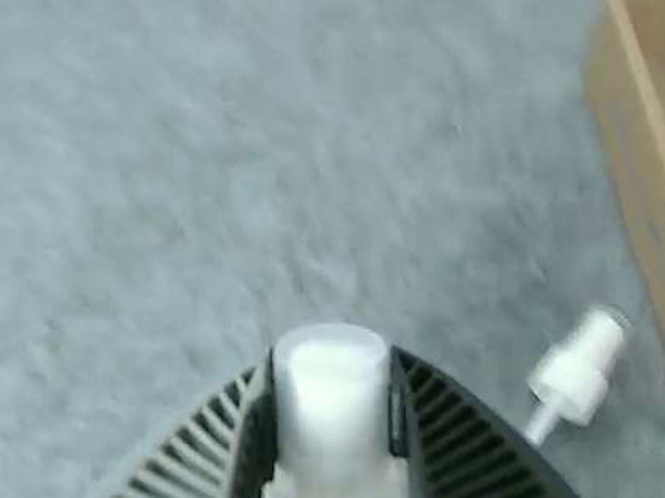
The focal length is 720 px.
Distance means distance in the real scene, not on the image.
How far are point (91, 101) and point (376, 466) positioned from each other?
28.2 cm

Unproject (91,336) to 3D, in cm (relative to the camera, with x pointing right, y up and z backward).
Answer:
(-10.1, -3.7, -30.6)

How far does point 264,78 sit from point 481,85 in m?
0.10

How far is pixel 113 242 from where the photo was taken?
1.055ft

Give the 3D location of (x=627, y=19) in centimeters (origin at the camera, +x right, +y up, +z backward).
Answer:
(12.2, 9.5, -29.7)

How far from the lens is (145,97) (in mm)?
353

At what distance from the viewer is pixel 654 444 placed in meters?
0.26

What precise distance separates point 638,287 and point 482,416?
0.20 metres

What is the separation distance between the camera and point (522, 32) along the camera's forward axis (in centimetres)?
34.1

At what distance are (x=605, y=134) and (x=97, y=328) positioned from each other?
0.23 m

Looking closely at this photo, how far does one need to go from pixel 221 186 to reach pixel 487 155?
0.391 feet

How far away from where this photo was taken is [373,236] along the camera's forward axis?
306 mm

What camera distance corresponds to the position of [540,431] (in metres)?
0.26

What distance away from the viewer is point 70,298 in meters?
0.31

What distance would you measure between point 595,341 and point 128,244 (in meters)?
0.20

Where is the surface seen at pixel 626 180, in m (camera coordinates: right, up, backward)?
(0.124, 0.029, -0.299)

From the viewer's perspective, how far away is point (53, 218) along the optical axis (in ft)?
1.09

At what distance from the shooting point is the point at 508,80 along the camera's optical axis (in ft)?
1.09
